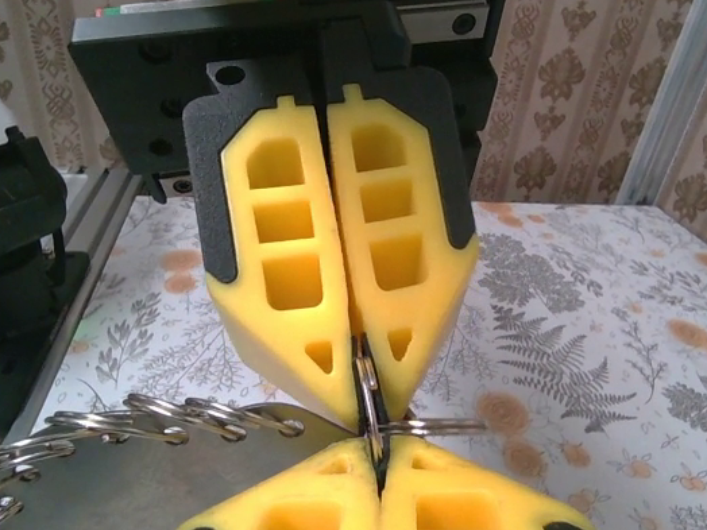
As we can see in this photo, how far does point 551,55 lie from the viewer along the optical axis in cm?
68.8

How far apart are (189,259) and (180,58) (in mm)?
429

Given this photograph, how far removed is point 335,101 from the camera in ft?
0.351

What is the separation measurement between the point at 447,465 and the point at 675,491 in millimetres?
351

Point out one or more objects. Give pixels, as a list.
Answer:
- keyring (369, 394)

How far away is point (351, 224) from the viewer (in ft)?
0.332

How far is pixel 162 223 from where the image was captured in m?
0.579

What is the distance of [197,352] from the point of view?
1.363 feet

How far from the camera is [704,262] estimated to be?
612mm

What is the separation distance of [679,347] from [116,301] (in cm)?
50.6

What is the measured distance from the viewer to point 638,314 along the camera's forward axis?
20.05 inches

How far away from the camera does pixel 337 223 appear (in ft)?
0.344

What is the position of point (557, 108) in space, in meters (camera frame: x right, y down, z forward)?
(0.288, -0.220, 0.729)

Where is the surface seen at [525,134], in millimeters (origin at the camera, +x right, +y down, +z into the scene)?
(246, -187, 744)

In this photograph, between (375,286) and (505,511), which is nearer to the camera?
(505,511)

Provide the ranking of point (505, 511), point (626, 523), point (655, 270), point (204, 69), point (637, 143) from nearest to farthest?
point (505, 511), point (204, 69), point (626, 523), point (655, 270), point (637, 143)

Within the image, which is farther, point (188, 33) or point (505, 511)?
point (188, 33)

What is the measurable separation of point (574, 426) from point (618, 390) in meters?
0.065
